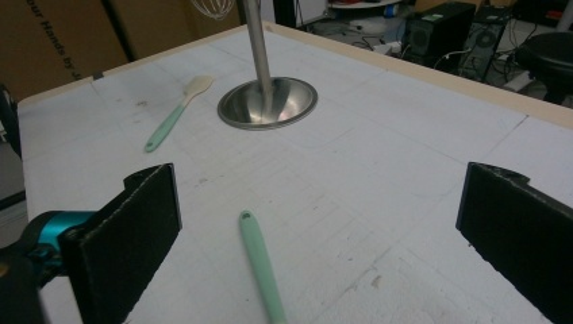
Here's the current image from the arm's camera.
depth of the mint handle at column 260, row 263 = 9.1 inches
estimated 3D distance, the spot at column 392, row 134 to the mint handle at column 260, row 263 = 8.5 inches
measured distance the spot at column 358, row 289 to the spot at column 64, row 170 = 14.4 inches
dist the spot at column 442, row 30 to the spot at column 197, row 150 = 61.3 inches
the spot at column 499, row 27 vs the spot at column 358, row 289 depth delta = 46.0 inches
